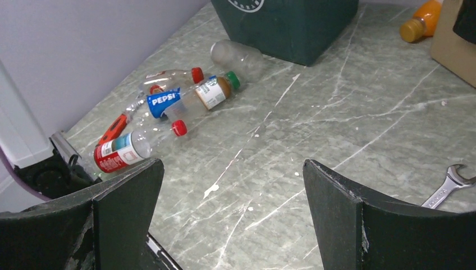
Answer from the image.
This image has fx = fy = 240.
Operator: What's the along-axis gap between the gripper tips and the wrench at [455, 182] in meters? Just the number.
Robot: 0.079
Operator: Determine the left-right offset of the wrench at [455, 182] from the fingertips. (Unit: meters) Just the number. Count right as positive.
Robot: +0.293
